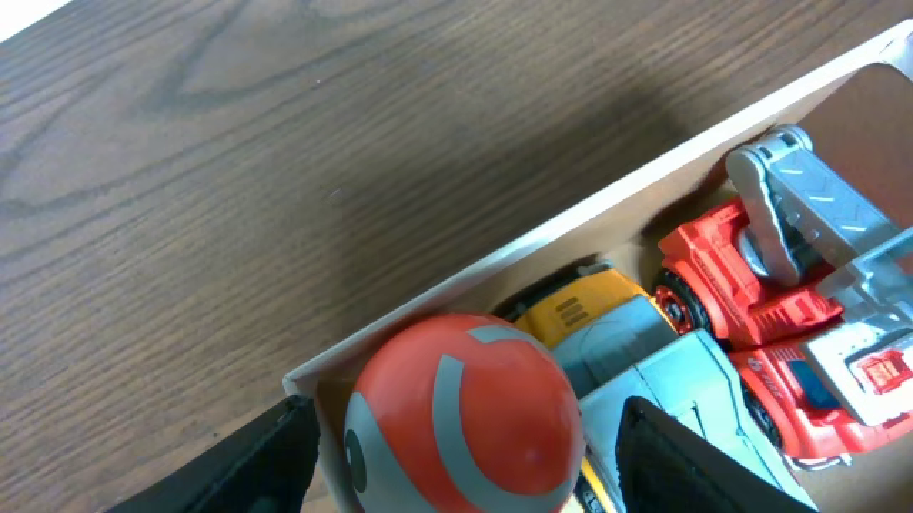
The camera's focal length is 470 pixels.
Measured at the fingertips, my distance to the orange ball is 0.3 inches.
